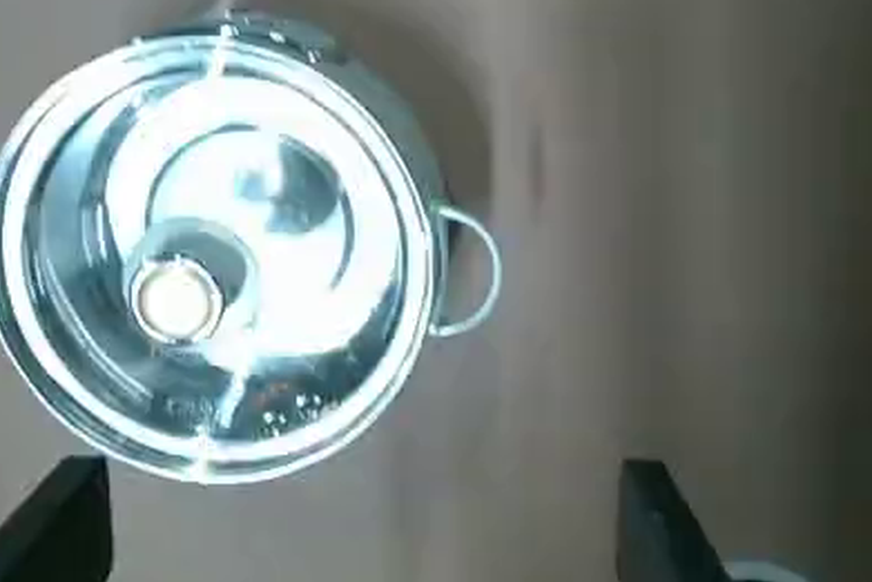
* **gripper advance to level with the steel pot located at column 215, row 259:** 0.270 m
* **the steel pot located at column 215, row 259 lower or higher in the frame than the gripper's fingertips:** higher
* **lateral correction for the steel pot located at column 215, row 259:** left
